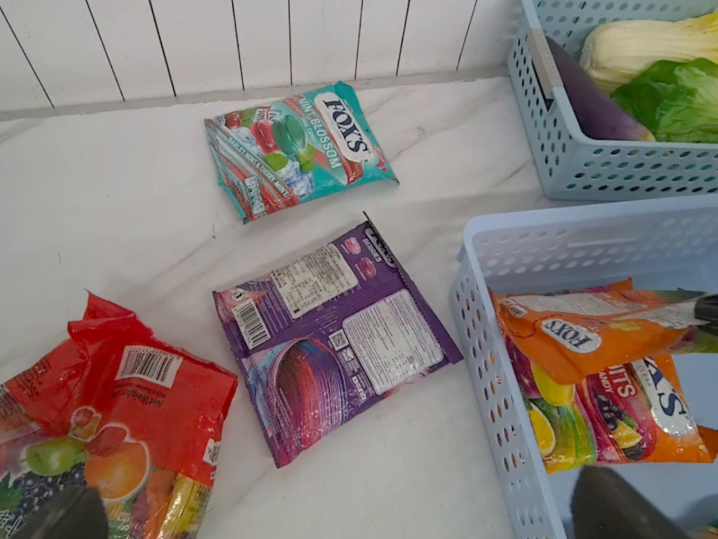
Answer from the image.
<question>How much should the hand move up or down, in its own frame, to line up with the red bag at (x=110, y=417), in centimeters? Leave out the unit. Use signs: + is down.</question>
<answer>+13.5</answer>
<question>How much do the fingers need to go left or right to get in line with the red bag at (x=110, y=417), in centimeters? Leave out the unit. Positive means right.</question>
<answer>-12.4</answer>
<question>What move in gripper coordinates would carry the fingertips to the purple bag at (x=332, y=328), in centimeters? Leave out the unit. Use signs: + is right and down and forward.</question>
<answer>[+1.6, +12.8, +22.2]</answer>
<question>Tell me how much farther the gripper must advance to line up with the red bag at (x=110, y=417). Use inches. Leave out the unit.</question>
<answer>5.8</answer>
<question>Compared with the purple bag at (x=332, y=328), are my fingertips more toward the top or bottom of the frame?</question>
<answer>bottom</answer>
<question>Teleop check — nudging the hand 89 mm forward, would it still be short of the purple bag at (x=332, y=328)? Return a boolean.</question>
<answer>true</answer>
